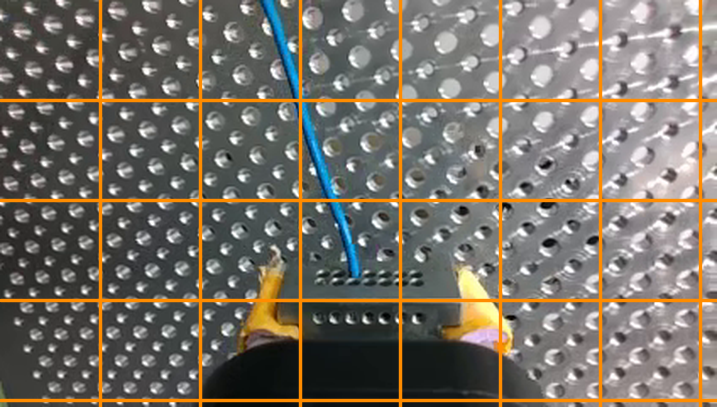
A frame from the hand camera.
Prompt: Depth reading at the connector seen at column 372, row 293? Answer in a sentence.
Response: The depth is 0.115 m.

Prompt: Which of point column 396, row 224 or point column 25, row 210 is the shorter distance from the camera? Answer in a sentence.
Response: Point column 396, row 224 is in front.

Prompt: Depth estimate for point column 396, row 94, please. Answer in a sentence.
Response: I'd say 0.240 m.

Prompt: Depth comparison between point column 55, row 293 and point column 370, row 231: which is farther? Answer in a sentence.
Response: My answer is point column 55, row 293.

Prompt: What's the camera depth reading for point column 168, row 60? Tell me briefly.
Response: Looks like 0.259 m.

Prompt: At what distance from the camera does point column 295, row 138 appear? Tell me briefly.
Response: Close to 0.257 m.

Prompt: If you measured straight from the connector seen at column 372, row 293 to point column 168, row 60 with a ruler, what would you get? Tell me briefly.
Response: Looks like 0.200 m.

